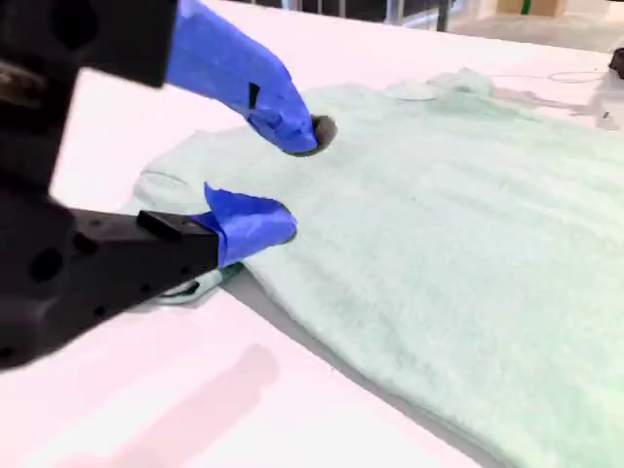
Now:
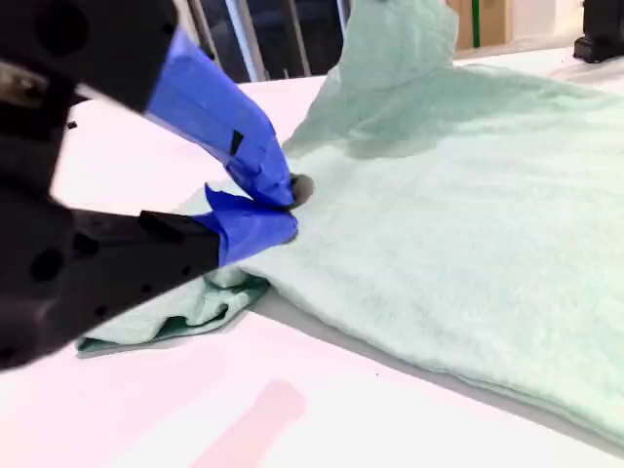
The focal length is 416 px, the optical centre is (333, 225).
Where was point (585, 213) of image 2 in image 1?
[565, 251]
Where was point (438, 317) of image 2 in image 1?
[403, 335]
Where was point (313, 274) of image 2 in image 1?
[290, 264]
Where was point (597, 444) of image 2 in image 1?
out of view
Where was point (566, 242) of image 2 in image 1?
[540, 279]
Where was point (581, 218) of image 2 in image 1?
[560, 256]
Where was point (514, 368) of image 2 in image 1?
[463, 403]
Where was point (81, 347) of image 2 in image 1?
hidden
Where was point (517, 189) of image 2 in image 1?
[506, 210]
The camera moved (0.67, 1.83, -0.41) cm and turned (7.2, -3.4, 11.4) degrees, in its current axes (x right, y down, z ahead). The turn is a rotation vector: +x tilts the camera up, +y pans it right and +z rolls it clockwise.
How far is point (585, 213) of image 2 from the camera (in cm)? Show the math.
In image 1: (565, 251)
Lens distortion: too large to triangulate
Estimated depth ≈ 17.0 cm
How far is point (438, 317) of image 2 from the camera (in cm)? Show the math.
In image 1: (403, 335)
Lens distortion: too large to triangulate
Estimated depth ≈ 13.5 cm
